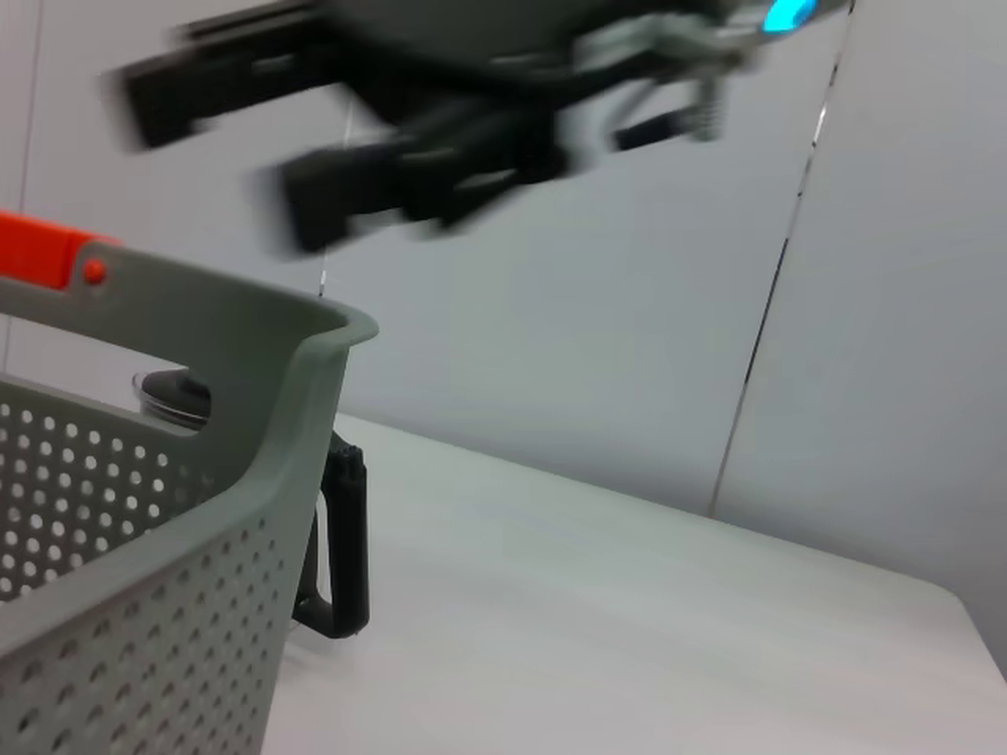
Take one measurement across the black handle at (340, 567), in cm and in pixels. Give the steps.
Physical size ≈ 8.1 cm
Endpoints: (326, 635), (363, 464)
Size in the image = √((363 - 326)² + (635 - 464)²) = 175 px
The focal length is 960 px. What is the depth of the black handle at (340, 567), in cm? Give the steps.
Distance from the camera = focal length · physical size / size in the image = 960 · 8.1 / 175 = 44.4 cm
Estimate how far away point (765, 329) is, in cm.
78.0
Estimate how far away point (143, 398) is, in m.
0.434
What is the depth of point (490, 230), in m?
0.811
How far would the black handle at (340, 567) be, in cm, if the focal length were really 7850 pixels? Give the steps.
Distance from the camera = focal length · physical size / size in the image = 7850 · 8.1 / 175 = 363.3 cm
